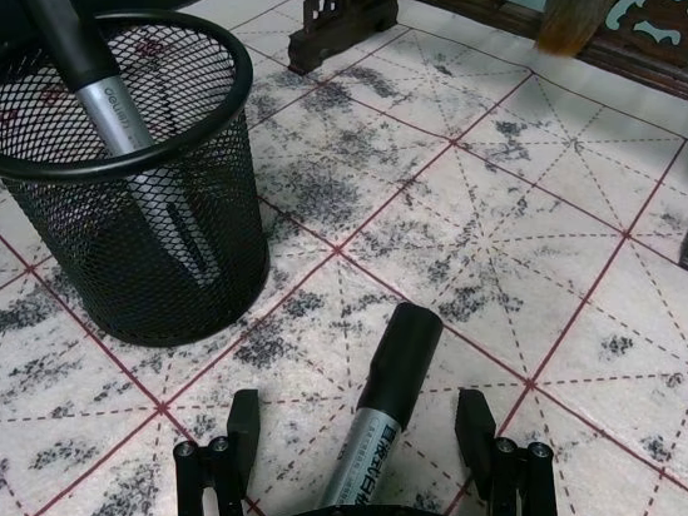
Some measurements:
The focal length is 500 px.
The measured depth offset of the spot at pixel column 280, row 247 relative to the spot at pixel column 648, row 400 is 4.3 cm.
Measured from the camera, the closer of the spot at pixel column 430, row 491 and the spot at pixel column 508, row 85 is the spot at pixel column 430, row 491.
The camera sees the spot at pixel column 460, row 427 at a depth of 17.1 cm.
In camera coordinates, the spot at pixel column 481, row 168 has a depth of 26.8 cm.
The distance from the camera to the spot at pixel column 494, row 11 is 26.5 cm.
